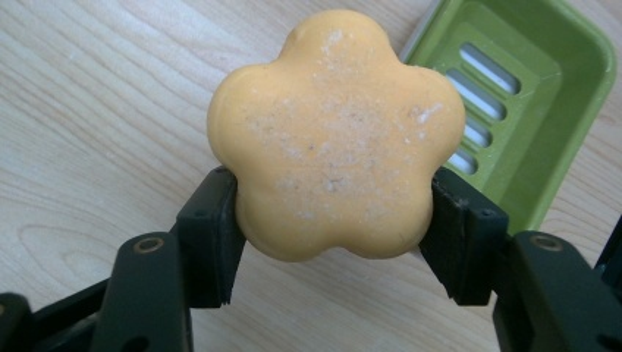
### Camera distance of the surface at (110, 144)? Report lengths in millimeters. Reply in plain English.
About 149 millimeters.

### Not the pixel distance, the real one: how far is the surface at (110, 144) from the soap at pixel (333, 135)? Report lengths in millimeters. Reply in plain English.
They're about 127 millimeters apart.

### Order the surface at (110, 253) and the soap at pixel (333, 135) by distance to the camera: which is closest? Reply in plain English.
The soap at pixel (333, 135) is in front.

### Can you tell me whether the surface at (110, 254) or the surface at (477, 320) is closer to the camera? Reply in plain English.
The surface at (110, 254), it seems.

### For this image, determine the depth of the surface at (207, 228). Report lengths in millimeters. Reply in plain English.
65 millimeters.

